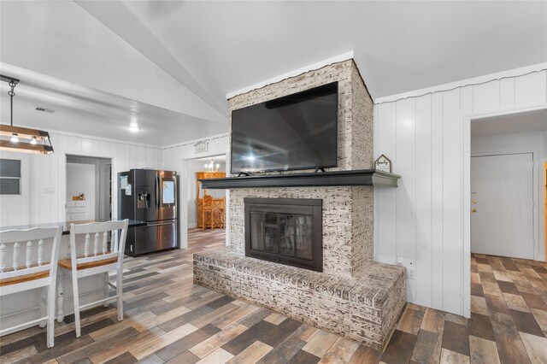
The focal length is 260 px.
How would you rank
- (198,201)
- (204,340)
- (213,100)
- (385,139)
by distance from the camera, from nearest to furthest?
(204,340) < (385,139) < (213,100) < (198,201)

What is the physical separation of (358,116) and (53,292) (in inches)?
121

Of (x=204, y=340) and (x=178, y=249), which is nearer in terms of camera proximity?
(x=204, y=340)

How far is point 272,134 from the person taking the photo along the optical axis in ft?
9.60

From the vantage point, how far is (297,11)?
2174 mm

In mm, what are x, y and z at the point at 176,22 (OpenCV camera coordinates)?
(-933, -1534, 2484)

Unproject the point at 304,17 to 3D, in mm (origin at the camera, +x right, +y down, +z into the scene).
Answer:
(267, -1407, 2209)

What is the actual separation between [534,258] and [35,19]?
7.60 metres

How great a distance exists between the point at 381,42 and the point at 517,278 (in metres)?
3.80

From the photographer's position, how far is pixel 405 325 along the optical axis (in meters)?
2.40

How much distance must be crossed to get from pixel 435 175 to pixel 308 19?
1.99 meters

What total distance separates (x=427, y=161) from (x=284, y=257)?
1868mm

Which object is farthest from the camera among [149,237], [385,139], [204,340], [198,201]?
[198,201]

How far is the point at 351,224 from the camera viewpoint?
2.46 metres

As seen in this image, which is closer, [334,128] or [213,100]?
[334,128]

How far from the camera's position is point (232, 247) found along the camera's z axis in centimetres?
347

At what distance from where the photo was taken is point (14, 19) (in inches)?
86.8

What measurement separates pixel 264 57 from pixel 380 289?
99.4 inches

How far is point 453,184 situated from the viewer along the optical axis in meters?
2.62

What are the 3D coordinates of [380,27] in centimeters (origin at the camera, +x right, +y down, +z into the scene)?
(90, -129, 217)

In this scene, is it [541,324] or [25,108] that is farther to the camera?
[25,108]

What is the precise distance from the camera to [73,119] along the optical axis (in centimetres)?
398

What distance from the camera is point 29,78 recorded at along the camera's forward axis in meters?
2.58
